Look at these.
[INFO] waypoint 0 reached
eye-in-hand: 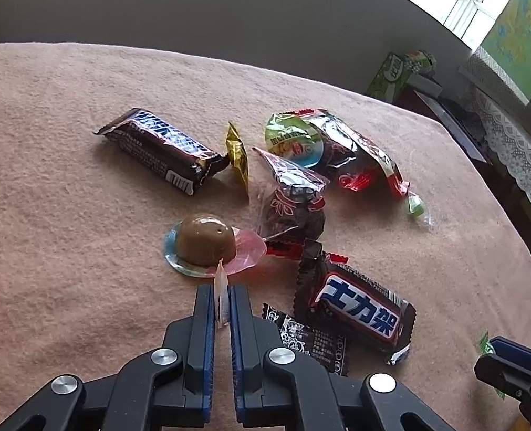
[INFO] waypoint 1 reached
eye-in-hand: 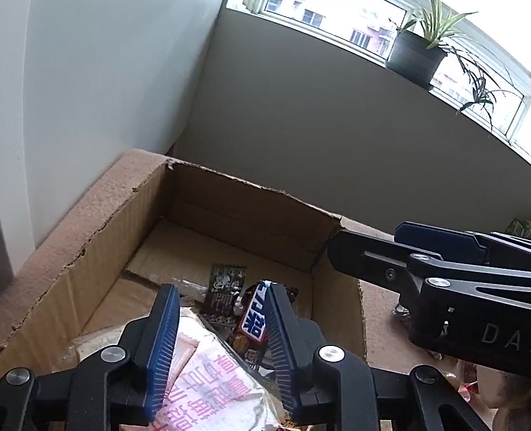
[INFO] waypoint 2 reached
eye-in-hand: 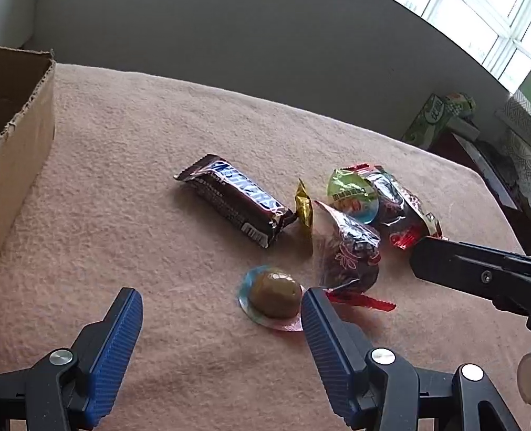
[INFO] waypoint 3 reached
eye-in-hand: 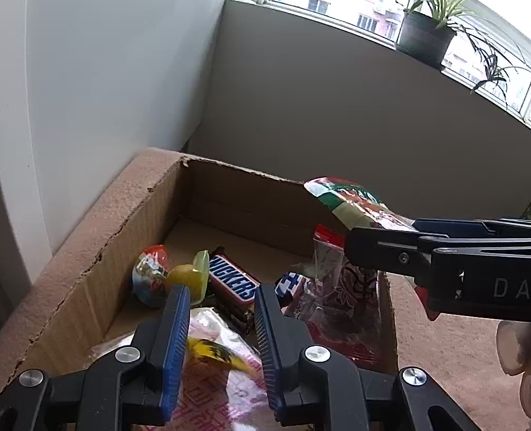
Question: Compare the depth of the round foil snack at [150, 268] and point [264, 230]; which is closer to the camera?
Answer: The round foil snack at [150, 268].

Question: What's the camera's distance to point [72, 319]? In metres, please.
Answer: 0.130 meters.

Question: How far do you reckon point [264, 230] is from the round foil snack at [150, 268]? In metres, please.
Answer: 0.112 meters.

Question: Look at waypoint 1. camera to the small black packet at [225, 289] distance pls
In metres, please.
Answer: 0.222 meters.

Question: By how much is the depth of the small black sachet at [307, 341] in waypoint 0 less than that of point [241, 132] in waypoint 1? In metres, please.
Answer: 0.648 meters.

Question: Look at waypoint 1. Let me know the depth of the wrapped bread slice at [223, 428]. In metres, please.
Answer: 0.119 meters.

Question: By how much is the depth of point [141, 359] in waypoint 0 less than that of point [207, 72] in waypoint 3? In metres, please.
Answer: 0.588 meters.

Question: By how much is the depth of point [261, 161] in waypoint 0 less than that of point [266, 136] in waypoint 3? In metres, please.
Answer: 0.565 meters.

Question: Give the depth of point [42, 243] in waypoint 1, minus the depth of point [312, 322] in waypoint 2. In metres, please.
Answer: 0.114 meters.

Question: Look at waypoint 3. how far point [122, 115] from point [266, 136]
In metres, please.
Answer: 0.521 meters.

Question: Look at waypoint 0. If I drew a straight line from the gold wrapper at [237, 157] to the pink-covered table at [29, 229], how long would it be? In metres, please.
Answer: 0.119 meters.

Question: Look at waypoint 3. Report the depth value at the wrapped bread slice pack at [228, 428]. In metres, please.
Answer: 0.115 meters.

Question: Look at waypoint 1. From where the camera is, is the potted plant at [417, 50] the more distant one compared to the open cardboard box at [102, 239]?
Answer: Yes.

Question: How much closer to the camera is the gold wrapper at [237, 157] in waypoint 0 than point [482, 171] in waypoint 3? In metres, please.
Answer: 0.607 meters.

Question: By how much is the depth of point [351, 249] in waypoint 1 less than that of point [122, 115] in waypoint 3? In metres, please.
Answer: 0.165 meters.

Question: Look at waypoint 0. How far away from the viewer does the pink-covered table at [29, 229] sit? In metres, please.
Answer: 0.119 meters.

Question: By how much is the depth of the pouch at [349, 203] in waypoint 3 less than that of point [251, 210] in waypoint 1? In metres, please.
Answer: 0.114 meters.

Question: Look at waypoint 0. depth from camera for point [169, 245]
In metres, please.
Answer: 0.148 meters.

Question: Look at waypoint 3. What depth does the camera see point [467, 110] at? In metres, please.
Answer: 0.699 meters.

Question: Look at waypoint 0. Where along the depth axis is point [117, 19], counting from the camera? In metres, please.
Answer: 0.547 meters.

